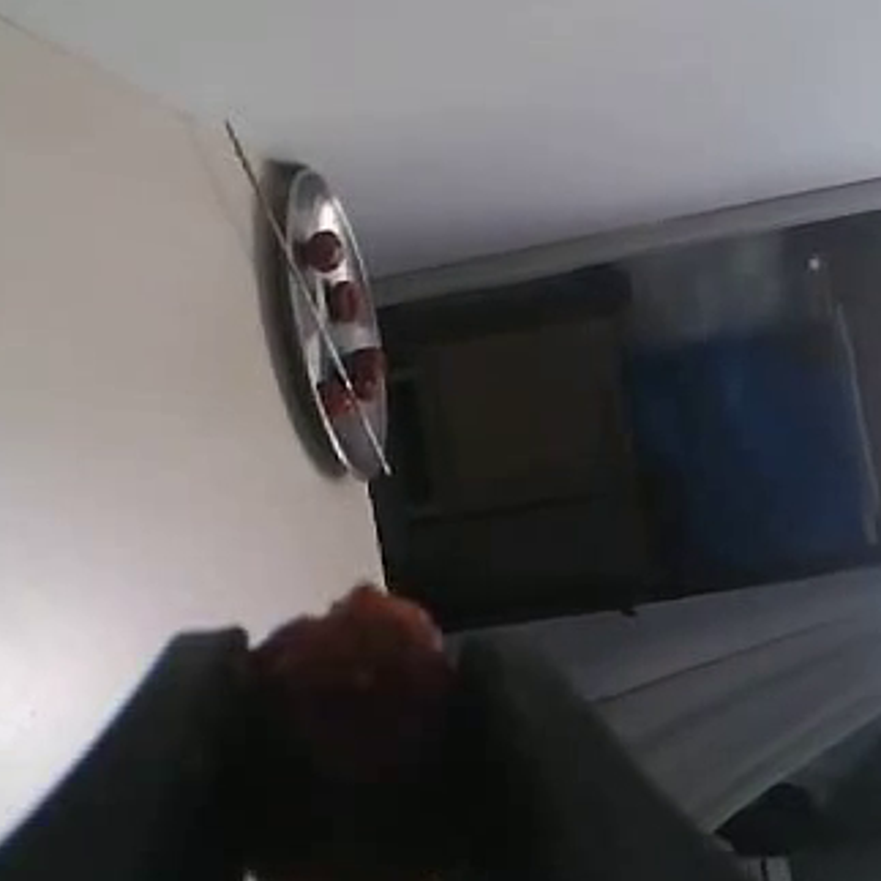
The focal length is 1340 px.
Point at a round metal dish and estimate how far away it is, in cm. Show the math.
Pixel: (315, 214)
Opposite edges: (303, 170), (365, 477)
Size in pixels = √((365 − 303)² + (477 − 170)²) = 313 px
Actual size ≈ 20.0 cm
Depth = focal length × actual size / size in pixels = 1340 × 20.0 / 313 = 85.6 cm
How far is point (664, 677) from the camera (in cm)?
234.6
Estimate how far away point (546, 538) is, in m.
3.42
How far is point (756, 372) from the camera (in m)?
3.35
